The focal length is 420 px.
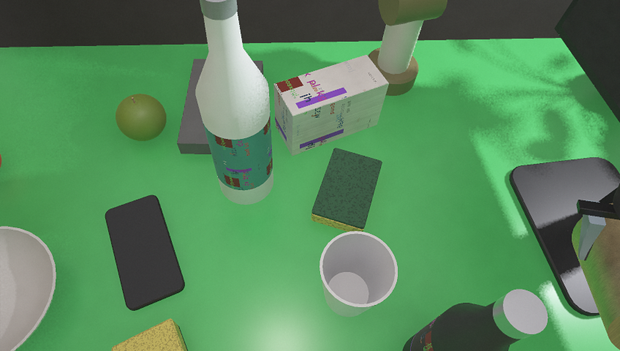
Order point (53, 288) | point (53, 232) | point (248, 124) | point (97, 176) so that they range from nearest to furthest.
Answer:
point (248, 124) < point (53, 288) < point (53, 232) < point (97, 176)

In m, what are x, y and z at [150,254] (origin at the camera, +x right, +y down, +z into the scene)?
(-0.199, 0.099, 0.521)

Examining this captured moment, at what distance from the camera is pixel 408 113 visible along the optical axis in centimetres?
67.4

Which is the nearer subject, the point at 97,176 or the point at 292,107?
the point at 292,107

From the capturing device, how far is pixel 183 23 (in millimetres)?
858

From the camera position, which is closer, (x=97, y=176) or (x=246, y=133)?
(x=246, y=133)

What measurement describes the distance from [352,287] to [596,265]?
10.22 inches

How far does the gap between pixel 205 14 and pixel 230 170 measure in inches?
7.98

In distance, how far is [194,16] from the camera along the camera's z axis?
0.846 metres

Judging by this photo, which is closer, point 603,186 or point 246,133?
point 246,133

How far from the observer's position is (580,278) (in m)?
0.529

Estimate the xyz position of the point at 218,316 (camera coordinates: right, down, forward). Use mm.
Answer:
(-109, 167, 494)

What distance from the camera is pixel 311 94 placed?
56.0 cm

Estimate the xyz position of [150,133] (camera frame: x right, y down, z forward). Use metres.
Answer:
(-0.227, -0.060, 0.589)

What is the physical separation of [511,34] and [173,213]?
0.843 m

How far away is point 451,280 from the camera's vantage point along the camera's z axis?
530 millimetres

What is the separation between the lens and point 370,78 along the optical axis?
0.581 metres

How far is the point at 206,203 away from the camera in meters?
0.571

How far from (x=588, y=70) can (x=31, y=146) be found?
78.1 cm

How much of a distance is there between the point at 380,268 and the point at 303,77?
27.7cm

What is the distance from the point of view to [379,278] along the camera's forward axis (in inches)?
18.80

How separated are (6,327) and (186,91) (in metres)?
0.397

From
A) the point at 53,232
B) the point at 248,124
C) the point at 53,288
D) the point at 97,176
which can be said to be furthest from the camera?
the point at 97,176
